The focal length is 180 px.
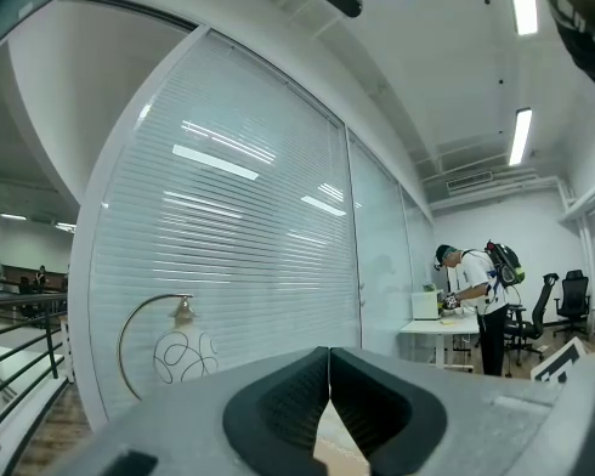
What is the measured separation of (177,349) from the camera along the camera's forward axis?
27.8cm

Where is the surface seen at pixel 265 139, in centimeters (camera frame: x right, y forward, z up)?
(-14.4, 75.1, 42.1)

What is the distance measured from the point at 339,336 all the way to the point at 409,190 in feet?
7.322

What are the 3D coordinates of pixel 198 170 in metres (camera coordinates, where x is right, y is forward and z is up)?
(-0.308, 0.542, 0.211)

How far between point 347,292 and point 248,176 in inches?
27.54

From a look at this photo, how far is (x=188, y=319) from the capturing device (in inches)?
13.38

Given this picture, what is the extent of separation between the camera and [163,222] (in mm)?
449

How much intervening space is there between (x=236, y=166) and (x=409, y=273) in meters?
1.747

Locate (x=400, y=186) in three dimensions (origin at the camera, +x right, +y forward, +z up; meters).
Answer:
(1.178, 1.921, 0.637)

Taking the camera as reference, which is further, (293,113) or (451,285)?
(451,285)

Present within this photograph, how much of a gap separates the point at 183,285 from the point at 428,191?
420.2 centimetres

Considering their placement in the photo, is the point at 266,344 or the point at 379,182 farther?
the point at 379,182

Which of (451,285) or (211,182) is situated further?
(451,285)

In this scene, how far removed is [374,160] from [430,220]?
235.8 cm

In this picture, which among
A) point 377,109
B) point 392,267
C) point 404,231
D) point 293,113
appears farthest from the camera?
point 377,109

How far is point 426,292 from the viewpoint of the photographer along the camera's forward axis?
4.806 feet

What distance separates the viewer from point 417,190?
2.563 metres

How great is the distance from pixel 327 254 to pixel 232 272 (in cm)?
45.1

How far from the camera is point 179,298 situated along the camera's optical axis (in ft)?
1.150

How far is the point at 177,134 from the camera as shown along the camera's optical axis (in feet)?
1.685

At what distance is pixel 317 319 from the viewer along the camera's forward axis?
711 millimetres

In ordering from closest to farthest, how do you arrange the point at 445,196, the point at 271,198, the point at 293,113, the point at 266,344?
the point at 266,344 < the point at 271,198 < the point at 293,113 < the point at 445,196

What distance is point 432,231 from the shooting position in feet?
9.837
